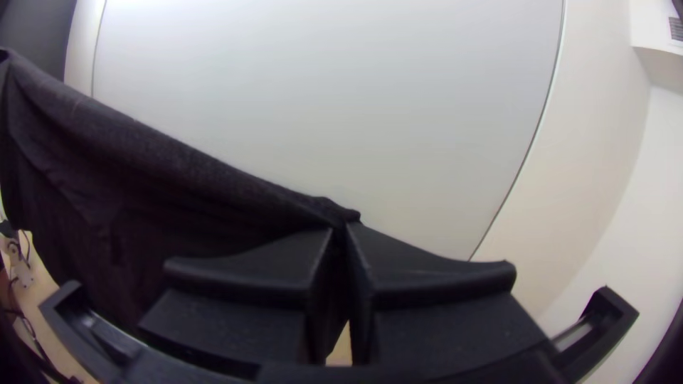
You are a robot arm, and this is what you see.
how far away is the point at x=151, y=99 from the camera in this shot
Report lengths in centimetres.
66.3 centimetres
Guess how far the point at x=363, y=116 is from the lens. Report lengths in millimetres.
649 millimetres
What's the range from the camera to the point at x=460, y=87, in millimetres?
596 millimetres
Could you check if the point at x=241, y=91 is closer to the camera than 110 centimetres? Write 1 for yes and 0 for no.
1
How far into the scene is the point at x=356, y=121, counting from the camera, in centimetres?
65.6 centimetres
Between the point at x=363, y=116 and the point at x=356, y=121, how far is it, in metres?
0.025 metres
